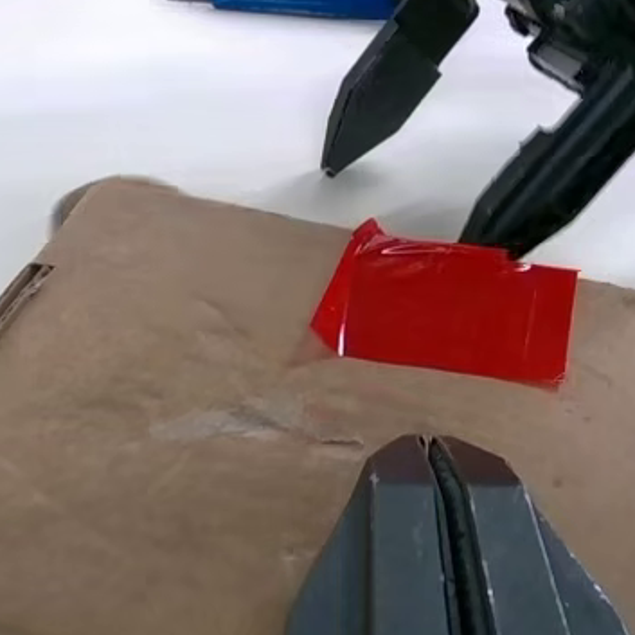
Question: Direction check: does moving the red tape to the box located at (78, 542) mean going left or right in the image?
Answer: left

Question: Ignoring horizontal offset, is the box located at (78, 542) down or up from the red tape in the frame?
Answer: down

